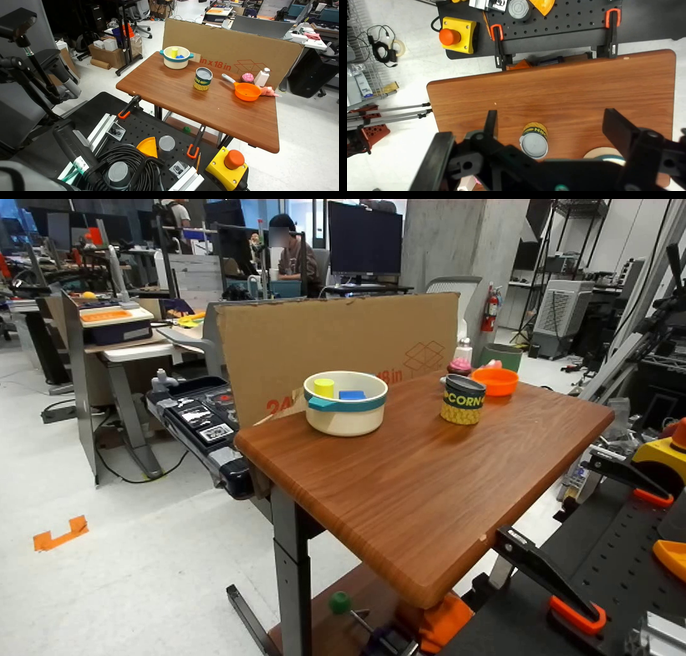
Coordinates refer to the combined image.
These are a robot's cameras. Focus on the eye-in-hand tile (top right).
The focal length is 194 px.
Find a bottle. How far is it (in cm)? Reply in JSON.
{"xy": [535, 128], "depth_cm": 46.6}
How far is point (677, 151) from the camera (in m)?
0.109
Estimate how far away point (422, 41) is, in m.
1.324
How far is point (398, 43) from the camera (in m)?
1.340
